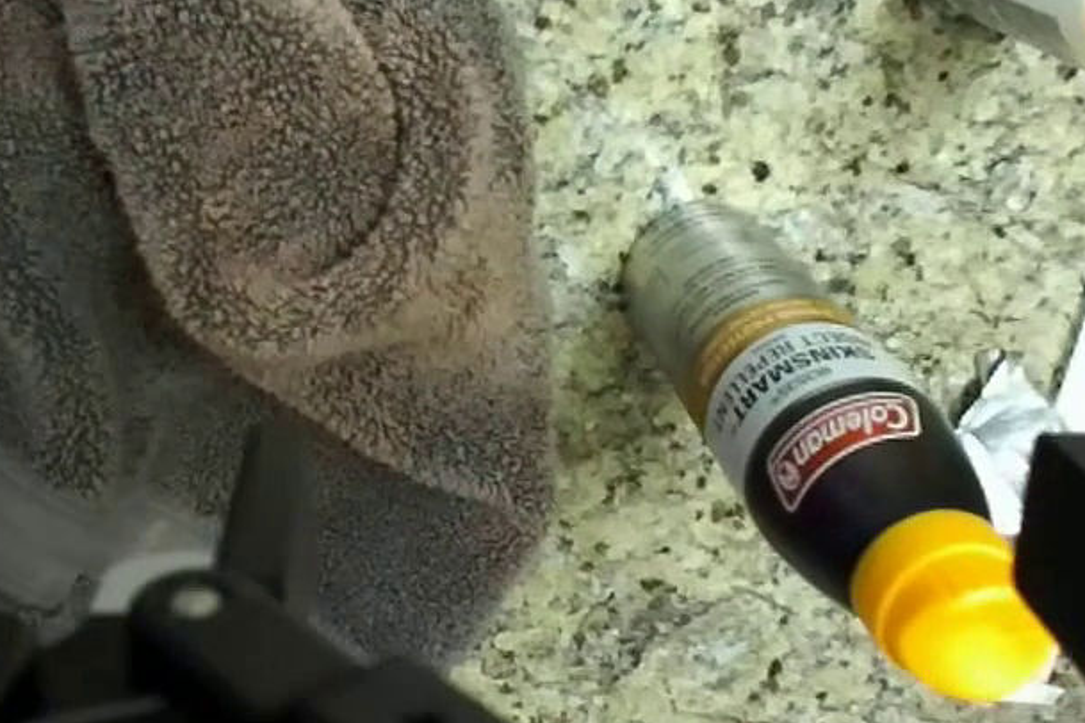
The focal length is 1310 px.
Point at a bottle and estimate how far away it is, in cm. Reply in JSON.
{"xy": [815, 414], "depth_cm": 30.6}
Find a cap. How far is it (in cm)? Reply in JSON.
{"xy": [941, 609], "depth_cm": 26.0}
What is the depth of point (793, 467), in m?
0.302
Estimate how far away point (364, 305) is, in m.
0.319
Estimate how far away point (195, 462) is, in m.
0.382
